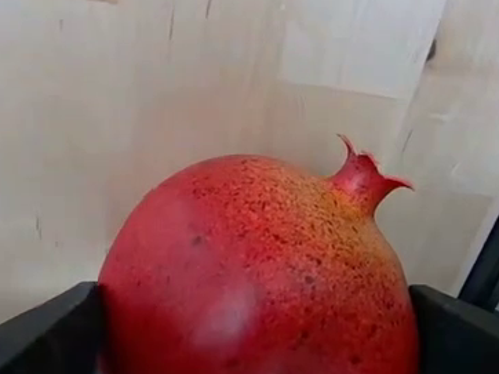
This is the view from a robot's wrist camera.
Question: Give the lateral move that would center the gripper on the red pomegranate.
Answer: Taken left-right from the claw, the red pomegranate is located 0.3 cm to the left.

